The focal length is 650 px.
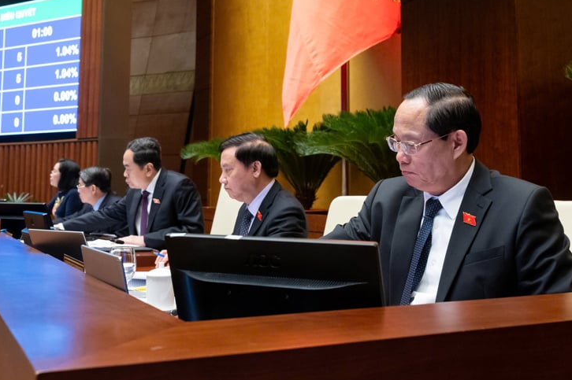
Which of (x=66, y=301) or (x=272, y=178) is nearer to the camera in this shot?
(x=66, y=301)

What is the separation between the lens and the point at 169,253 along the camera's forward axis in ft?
3.68

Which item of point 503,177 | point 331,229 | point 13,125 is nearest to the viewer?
point 503,177

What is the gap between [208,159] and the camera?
6904mm

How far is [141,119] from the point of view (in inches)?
343

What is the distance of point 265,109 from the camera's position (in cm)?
566

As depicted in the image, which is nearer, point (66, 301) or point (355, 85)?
point (66, 301)

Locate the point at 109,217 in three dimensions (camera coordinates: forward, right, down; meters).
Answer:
(4.52, -1.23, 0.19)

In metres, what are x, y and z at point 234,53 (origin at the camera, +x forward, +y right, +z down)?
(6.16, -0.49, -1.30)

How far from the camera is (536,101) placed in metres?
2.52

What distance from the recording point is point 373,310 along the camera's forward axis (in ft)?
2.66

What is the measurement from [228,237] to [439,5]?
86.9 inches

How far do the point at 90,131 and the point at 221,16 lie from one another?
6.36 ft

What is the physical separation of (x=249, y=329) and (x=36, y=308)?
26 centimetres

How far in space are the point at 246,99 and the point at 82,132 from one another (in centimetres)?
218

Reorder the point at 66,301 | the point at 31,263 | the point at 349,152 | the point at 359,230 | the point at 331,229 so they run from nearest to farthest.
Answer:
the point at 66,301
the point at 31,263
the point at 359,230
the point at 331,229
the point at 349,152

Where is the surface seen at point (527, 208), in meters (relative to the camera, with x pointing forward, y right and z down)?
(1.51, 0.56, 0.04)

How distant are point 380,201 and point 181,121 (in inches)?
262

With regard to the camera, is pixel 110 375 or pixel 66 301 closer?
pixel 110 375

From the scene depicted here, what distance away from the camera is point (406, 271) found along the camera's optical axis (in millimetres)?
1707

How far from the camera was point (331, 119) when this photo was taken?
3.32 meters

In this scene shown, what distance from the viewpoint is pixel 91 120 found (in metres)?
7.05

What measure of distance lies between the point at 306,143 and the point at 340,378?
9.61ft
